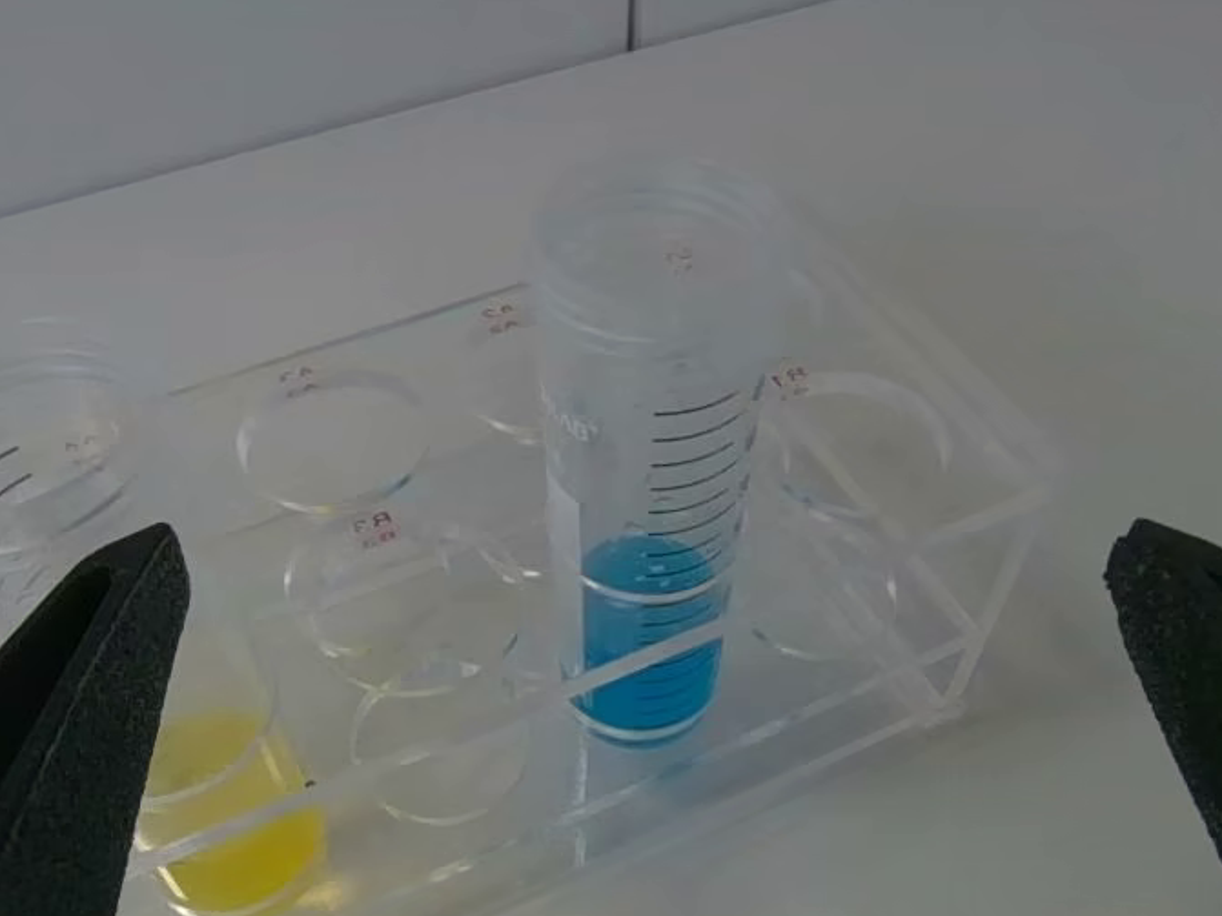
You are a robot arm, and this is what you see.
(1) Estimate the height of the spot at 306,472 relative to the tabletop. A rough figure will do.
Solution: About 0 centimeters
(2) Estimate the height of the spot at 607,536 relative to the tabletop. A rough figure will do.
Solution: About 8 centimeters
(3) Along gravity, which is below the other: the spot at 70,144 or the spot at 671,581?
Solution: The spot at 70,144
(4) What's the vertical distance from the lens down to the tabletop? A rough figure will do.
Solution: About 21 centimeters
